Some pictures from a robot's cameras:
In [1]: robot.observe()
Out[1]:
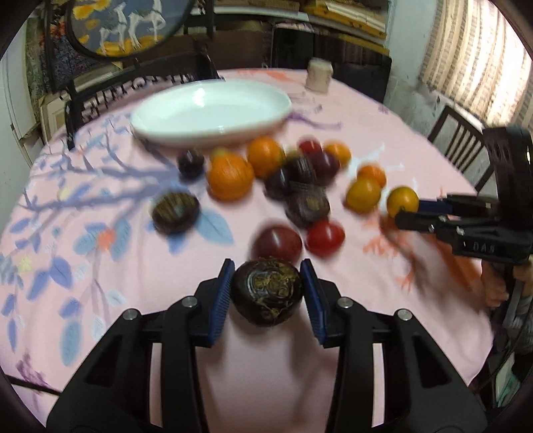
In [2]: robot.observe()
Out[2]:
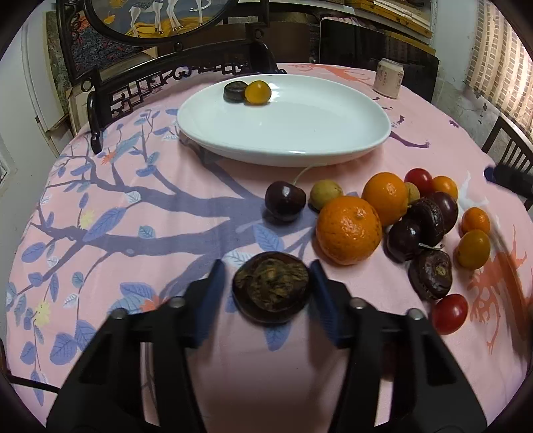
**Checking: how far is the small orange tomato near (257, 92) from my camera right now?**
About 24.6 cm

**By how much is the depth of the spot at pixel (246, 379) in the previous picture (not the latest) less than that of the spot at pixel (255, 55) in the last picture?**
25.4 cm

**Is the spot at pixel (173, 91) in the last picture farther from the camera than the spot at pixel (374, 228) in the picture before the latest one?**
Yes

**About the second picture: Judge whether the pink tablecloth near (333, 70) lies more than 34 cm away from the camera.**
Yes

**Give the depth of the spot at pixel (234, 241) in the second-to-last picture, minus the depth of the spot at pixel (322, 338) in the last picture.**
6.6 cm

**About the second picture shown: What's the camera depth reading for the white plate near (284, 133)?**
About 21.5 cm

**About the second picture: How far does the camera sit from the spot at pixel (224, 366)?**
About 8.8 cm

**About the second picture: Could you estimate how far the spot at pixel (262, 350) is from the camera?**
About 9.5 cm

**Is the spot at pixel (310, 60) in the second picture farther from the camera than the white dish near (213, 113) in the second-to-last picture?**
Yes

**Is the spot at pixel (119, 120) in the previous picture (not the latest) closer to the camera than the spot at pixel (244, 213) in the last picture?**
No

